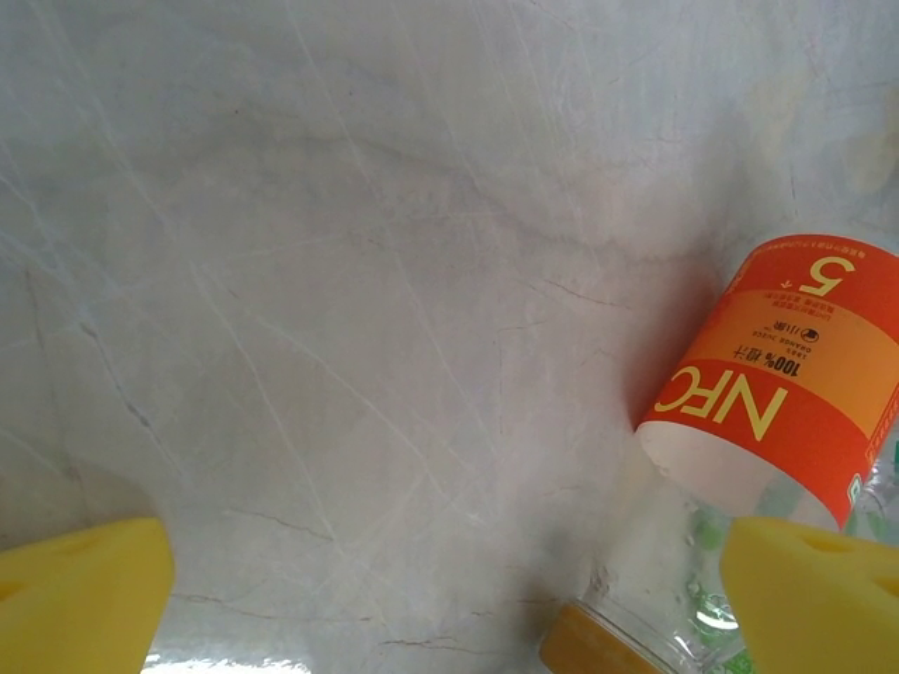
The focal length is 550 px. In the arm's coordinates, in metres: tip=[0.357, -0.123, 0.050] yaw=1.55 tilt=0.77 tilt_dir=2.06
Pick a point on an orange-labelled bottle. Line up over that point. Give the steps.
Orange-labelled bottle: at (780, 379)
Where the gripper would land: (349, 494)
Gap right in the image ≈ 0.104 m
Gap up in the image ≈ 0.017 m
Image right, in the arm's axes = (cos(yaw), sin(yaw)) = (cos(1.55), sin(1.55)) = (0.021, 1.000)
Image up, in the arm's axes = (-sin(yaw), cos(yaw)) = (-1.000, 0.021)
Move = gap right · image right + gap up · image up = 0.104 · (0.021, 1.000) + 0.017 · (-1.000, 0.021) = (-0.015, 0.104) m
Target = tip + move = (0.357, -0.123) + (-0.015, 0.104) = (0.342, -0.019) m
Distance to move = √((-0.015)² + 0.104²) = 0.105 m
Lined up already (within 0.02 m)? 0.105 ≥ 0.02, so no
